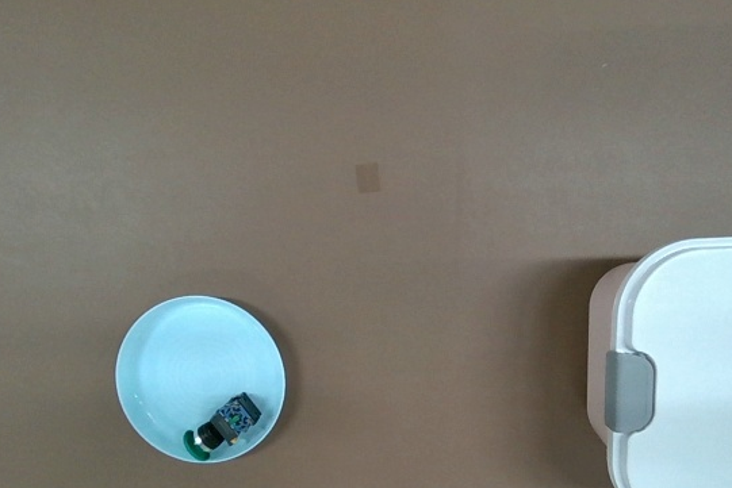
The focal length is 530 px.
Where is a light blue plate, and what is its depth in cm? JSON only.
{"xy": [195, 352], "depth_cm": 57.5}
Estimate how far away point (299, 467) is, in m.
0.589
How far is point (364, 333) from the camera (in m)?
0.567
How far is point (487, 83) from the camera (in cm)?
53.1
